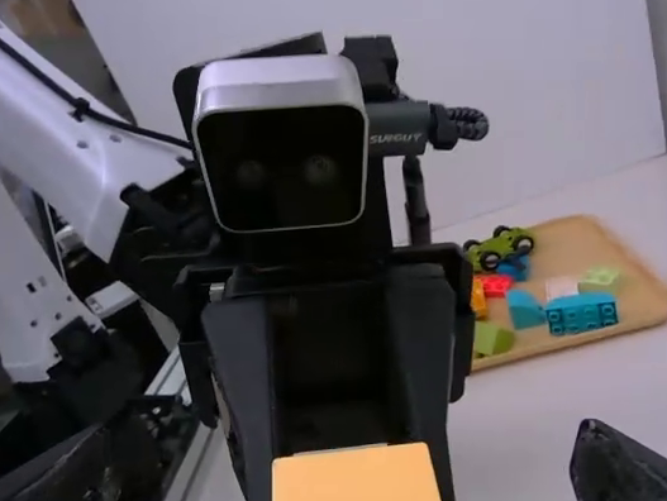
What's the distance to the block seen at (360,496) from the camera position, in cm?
8.9 cm

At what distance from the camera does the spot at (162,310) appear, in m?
0.272 m

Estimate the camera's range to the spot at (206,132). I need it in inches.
5.0 in

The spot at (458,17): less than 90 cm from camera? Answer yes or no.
yes

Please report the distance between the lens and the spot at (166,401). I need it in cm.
55.4 cm

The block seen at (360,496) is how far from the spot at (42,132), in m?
0.260 m

